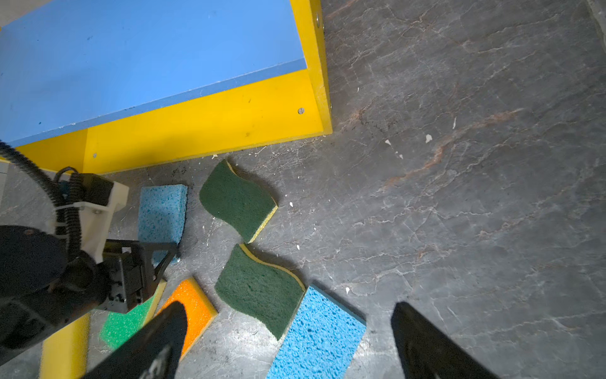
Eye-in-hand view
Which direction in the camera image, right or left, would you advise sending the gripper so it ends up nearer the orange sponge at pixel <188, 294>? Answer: left
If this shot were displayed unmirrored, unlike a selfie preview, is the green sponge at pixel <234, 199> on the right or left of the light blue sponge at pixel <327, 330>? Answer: left
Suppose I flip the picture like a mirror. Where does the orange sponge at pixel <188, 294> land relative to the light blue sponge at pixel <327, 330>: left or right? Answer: right
